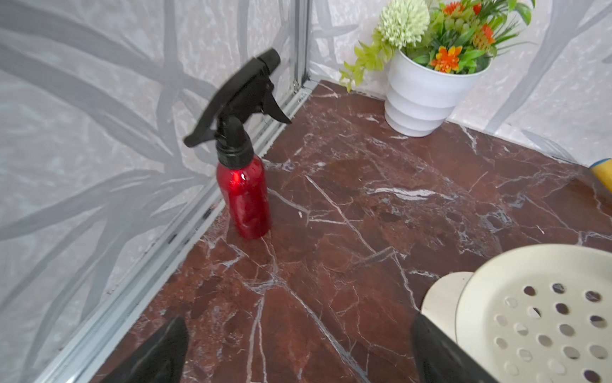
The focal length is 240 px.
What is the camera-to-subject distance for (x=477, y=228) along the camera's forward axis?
32.4cm

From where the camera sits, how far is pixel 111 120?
23.3 centimetres

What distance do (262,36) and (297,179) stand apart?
0.236 meters

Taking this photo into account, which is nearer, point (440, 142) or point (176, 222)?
point (176, 222)

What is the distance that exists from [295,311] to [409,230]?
176 mm

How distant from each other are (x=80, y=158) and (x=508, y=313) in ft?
1.243

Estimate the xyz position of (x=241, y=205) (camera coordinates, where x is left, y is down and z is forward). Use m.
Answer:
(0.066, 0.014, 0.241)

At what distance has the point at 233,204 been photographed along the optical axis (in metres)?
0.239

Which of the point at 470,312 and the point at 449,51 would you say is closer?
the point at 470,312

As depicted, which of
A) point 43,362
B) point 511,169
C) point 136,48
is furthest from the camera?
point 511,169

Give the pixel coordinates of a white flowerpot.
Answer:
[424, 93]

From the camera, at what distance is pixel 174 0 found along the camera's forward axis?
0.810 ft

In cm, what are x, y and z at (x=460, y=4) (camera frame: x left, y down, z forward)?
(-19.3, -22.0, 30.6)

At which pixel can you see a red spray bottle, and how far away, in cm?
(244, 200), 23.5 cm

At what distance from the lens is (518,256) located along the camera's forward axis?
0.565ft

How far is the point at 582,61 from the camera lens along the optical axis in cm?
34.5

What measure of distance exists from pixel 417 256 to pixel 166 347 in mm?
287

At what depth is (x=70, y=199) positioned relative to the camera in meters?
0.225

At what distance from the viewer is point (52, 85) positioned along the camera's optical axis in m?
0.185
